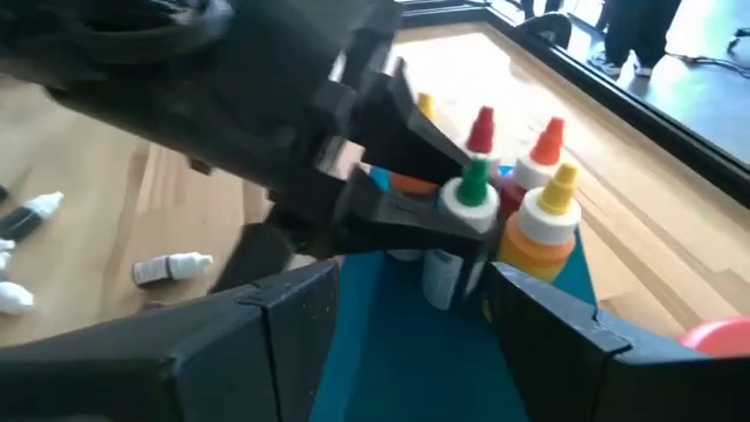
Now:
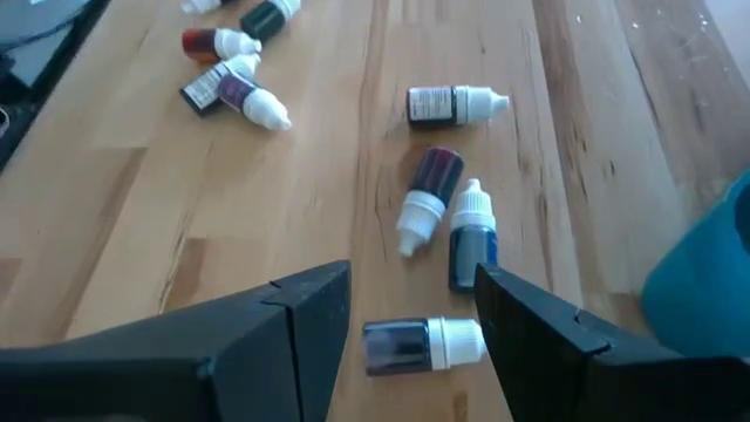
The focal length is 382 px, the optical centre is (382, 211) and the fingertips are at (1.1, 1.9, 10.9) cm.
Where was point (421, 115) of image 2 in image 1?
[143, 279]
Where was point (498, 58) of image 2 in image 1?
[214, 226]
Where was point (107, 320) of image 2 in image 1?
out of view
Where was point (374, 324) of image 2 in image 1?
out of view
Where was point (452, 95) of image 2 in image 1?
[167, 262]
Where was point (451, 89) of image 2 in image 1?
[166, 258]
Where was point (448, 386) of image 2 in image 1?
out of view
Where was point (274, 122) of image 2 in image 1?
[16, 308]
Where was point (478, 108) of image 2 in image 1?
[186, 267]
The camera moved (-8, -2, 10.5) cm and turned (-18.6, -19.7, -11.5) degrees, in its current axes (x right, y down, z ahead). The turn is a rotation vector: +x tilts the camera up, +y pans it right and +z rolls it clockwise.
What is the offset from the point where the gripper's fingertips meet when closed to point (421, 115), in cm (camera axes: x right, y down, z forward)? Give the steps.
Match in image 1: (143, 279)
Lens distortion: small
With the camera's turn undone = (143, 279) rotated by (18.6, 19.7, 11.5) degrees = (301, 122)
Shift in x = 301 - 421 = -120 px
Pixels from centre = 301 - 382 = -81 px
Depth = (focal length · move right - pixels from centre · move ahead) / shift = (382 · (-8) - (-81) · 10.5) / (-120) = (-3056 - (-850.5)) / (-120) = -2205.5 / (-120) = 18.4 cm
Right of the camera = (x - centre x) · depth / focal length = (421 - 382) · 18.4 / 382 = 1.9 cm
Down from the camera = (y - centre y) · depth / focal length = (115 - 211) · 18.4 / 382 = -4.6 cm
Offset = (right, down, depth) - fingertips = (1.9, -4.6, 18.4) - (1.1, 1.9, 10.9) = (0.8, -6.5, 7.5) cm
Would closing now pinch that exact spot? no
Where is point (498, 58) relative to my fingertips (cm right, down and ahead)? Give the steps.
Match in image 1: (214, 226)
Lens distortion: small
With the camera's turn undone = (214, 226) rotated by (18.6, 19.7, 11.5) degrees = (363, 82)
Shift in x = 363 - 498 = -135 px
Pixels from centre = 363 - 382 = -19 px
Depth = (focal length · move right - pixels from centre · move ahead) / shift = (382 · (-8) - (-19) · 10.5) / (-135) = (-3056 - (-199.5)) / (-135) = -2856.5 / (-135) = 21.2 cm
Right of the camera = (x - centre x) · depth / focal length = (498 - 382) · 21.2 / 382 = 6.4 cm
Down from the camera = (y - centre y) · depth / focal length = (58 - 211) · 21.2 / 382 = -8.5 cm
Offset = (right, down, depth) - fingertips = (6.4, -8.5, 21.2) - (1.1, 1.9, 10.9) = (5.3, -10.4, 10.3) cm
Would closing now pinch that exact spot? no
